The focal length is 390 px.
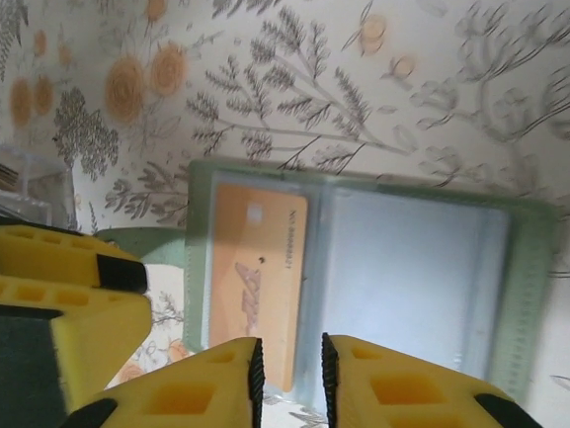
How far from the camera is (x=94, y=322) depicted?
0.390ft

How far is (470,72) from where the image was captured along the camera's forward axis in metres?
0.13

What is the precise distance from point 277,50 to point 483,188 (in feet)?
0.34

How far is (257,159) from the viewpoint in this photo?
0.18 meters

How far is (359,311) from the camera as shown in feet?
0.50

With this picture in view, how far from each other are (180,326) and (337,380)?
16.8cm

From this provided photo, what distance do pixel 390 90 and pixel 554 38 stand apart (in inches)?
2.04

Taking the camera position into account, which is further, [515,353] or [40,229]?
[40,229]

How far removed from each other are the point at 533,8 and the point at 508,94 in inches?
1.03

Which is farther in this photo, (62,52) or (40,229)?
(62,52)

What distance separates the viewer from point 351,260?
153 mm

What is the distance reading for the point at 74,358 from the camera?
0.374 ft

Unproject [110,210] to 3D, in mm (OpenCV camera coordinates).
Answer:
(-115, -3, 254)

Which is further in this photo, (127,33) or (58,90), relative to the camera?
(58,90)

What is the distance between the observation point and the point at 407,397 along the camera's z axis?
0.07 m

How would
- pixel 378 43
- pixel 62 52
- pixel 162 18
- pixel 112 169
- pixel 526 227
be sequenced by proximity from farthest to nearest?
pixel 62 52 > pixel 112 169 > pixel 162 18 > pixel 378 43 > pixel 526 227

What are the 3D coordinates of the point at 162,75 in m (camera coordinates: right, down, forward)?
(-0.069, -0.078, 0.214)

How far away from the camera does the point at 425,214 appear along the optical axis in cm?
13.9

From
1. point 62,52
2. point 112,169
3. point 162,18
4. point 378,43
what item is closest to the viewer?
point 378,43

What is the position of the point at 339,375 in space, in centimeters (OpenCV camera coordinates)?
(1.0, 3.0, 7.2)

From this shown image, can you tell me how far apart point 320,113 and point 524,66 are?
0.242ft

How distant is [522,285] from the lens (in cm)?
12.4

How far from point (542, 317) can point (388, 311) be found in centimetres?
5.0
